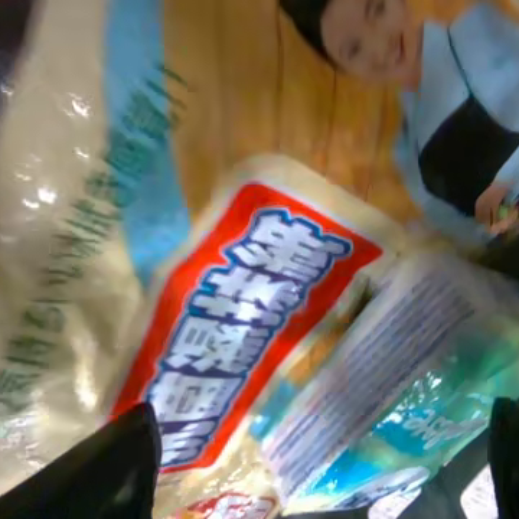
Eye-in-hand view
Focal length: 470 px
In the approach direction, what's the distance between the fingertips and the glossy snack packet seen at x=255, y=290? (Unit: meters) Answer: 0.017
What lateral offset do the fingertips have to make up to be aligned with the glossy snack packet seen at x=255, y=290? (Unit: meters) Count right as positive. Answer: -0.015
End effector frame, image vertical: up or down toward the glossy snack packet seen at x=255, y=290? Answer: up
